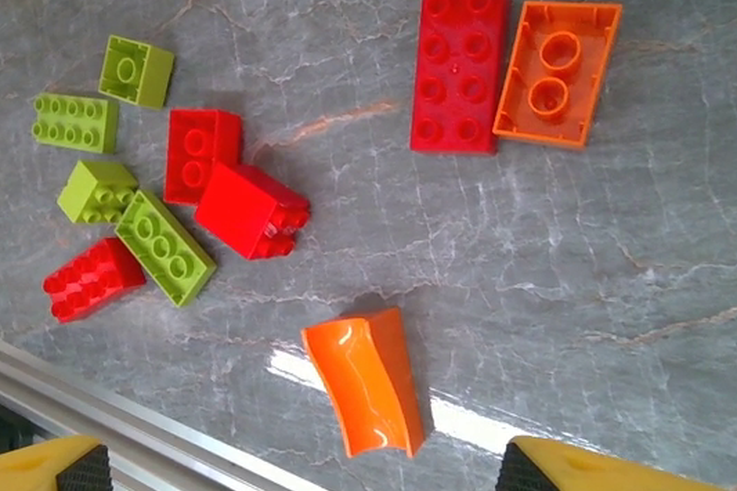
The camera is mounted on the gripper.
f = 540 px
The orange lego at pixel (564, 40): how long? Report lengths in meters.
0.048 meters
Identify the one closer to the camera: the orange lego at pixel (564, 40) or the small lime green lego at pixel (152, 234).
the orange lego
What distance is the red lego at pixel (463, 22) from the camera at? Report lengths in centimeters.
20.8 centimeters
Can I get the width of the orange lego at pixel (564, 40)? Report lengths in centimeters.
3.2 centimeters
